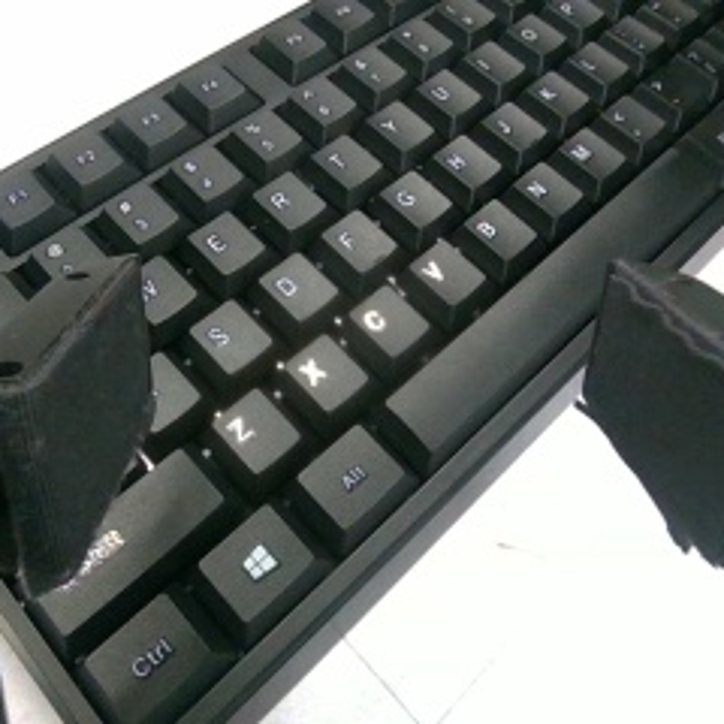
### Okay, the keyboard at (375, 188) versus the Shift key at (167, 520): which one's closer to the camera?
Closer: the Shift key

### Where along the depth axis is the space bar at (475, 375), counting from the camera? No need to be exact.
It's about 14 cm away.

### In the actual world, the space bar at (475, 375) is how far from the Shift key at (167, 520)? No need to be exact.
Best guess: 7 cm.

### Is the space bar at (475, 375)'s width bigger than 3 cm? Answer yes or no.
No

